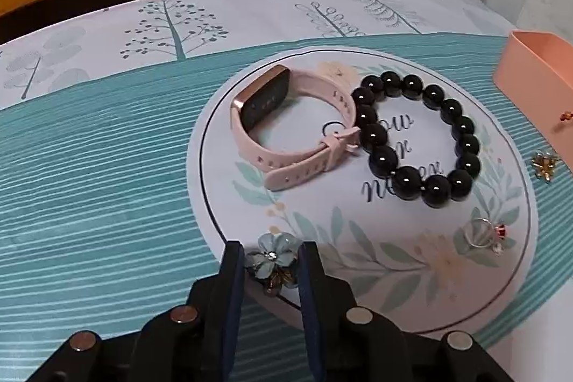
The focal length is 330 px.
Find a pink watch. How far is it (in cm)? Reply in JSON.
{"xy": [286, 170], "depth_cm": 14.0}
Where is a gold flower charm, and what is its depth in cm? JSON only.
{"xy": [543, 160], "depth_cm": 16.0}
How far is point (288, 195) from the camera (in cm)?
14.9
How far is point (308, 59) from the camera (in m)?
0.22
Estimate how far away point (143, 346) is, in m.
0.07
